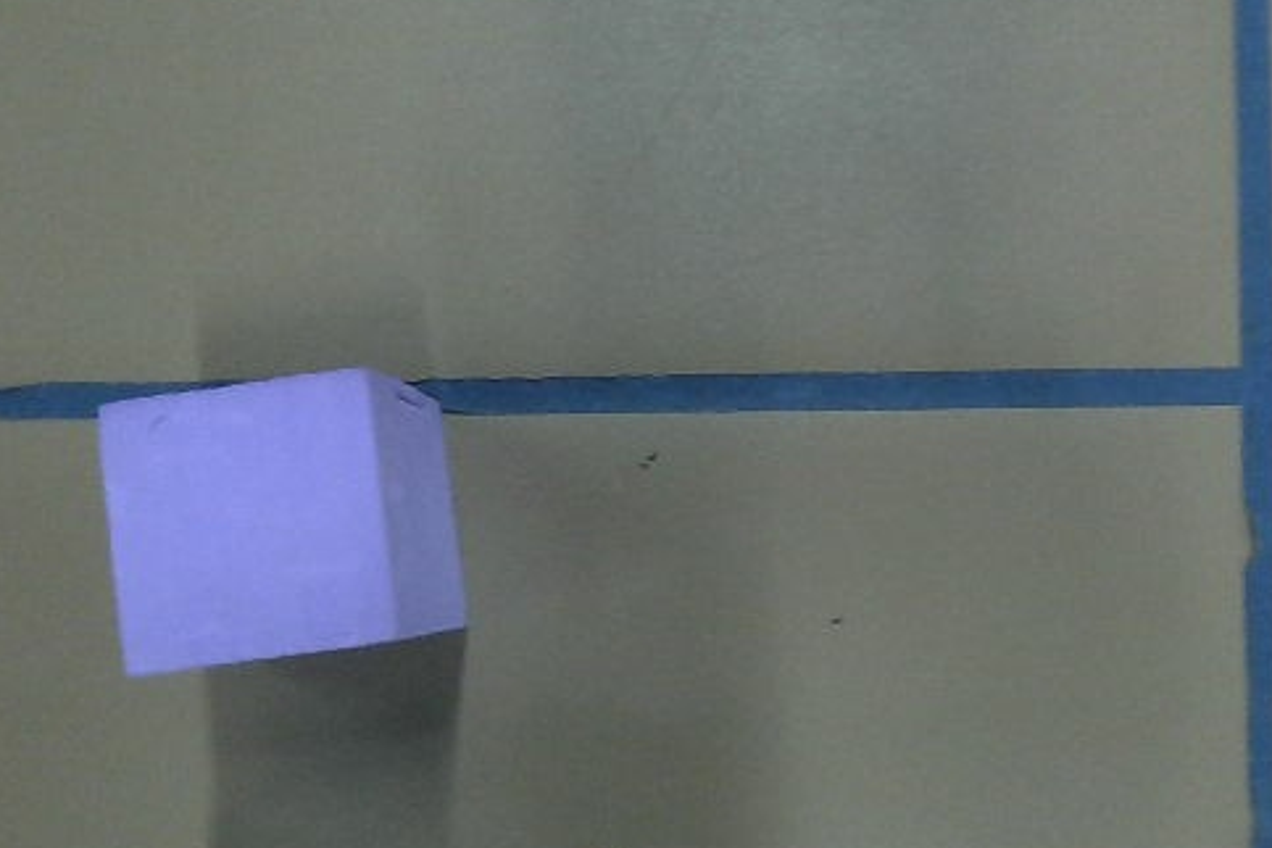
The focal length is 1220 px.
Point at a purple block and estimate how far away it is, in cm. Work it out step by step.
Pixel: (283, 520)
Edge pixels: (110, 539), (450, 494)
Apparent span = √((450 − 110)² + (539 − 494)²) = 343 px
Actual span ≈ 7.8 cm
Depth = focal length × actual span / apparent span = 1220 × 7.8 / 343 = 27.7 cm
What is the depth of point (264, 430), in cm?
26.1
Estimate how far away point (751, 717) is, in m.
0.315
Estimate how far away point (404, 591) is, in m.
0.266
